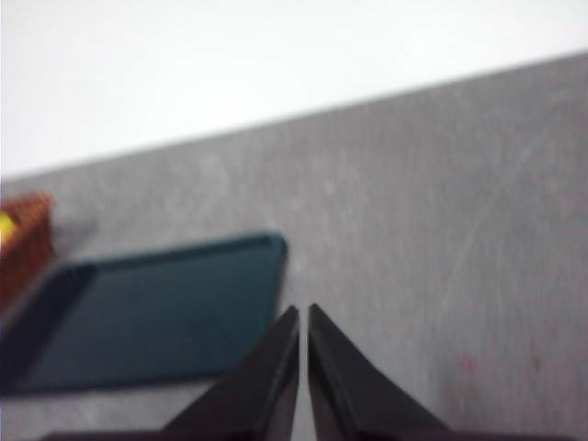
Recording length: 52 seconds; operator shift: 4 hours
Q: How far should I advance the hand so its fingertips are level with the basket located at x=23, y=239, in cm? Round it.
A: 31cm.
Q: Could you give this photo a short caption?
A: Dark tray on a grey surface
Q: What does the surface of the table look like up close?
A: It is grey and mottled, with some faint lighter streaks.
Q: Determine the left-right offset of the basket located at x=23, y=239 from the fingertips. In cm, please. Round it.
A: Left: 30cm.
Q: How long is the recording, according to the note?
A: The recording is 52 seconds long.
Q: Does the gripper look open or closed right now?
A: Closed, or nearly so
